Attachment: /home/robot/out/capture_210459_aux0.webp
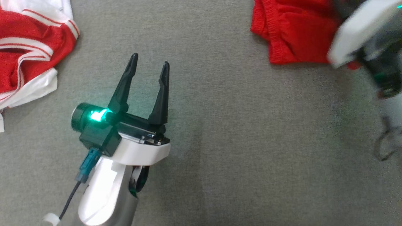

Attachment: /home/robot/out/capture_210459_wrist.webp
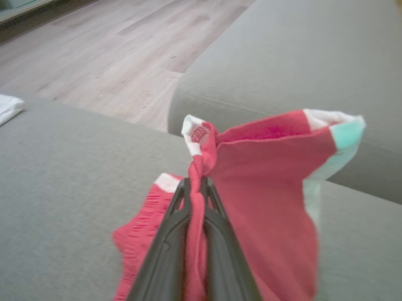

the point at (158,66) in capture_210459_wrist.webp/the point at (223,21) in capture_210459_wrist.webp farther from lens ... The point at (223,21) in capture_210459_wrist.webp.
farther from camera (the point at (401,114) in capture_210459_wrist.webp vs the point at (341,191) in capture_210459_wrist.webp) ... The point at (401,114) in capture_210459_wrist.webp.
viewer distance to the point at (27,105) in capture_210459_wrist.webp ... 386 millimeters.
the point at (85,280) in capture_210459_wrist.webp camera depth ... 173 millimeters.
